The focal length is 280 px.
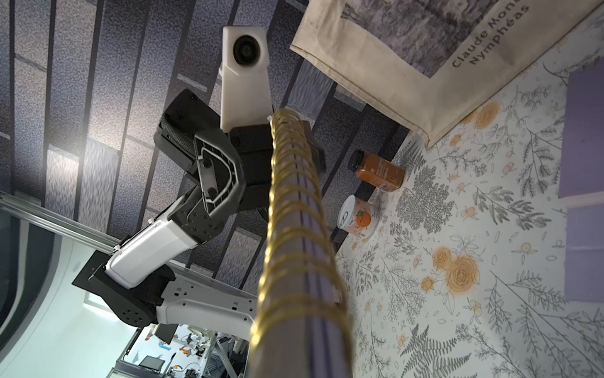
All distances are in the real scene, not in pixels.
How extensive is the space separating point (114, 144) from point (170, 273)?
41.2 centimetres

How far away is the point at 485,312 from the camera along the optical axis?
291mm

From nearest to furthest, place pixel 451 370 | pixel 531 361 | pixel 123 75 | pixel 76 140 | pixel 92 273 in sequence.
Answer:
pixel 531 361
pixel 451 370
pixel 92 273
pixel 123 75
pixel 76 140

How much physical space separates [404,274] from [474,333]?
148 millimetres

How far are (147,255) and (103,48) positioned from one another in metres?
0.486

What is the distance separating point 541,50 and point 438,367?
0.381m

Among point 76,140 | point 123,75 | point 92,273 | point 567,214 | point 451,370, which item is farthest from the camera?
point 76,140

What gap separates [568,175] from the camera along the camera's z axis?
0.265 metres

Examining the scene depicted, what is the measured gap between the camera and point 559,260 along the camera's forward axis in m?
0.249

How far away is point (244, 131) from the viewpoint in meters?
0.226

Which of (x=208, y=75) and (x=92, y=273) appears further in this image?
(x=208, y=75)

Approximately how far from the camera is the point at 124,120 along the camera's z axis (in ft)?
2.211

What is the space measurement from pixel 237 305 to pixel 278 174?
17.17 inches

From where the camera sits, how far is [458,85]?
439 mm

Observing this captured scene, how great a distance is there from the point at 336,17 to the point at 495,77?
0.795ft

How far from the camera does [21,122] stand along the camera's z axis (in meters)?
0.678

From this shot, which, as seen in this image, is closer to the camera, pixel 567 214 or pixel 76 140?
pixel 567 214

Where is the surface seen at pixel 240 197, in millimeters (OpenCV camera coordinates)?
(-45, 6, 202)

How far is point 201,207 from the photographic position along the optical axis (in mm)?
333

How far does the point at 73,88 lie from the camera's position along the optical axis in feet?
2.114

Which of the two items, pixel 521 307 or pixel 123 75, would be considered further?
pixel 123 75

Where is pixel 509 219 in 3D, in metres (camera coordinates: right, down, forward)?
(0.223, 0.031, 0.310)

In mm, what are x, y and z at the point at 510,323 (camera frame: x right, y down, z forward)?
(193, 117, 263)
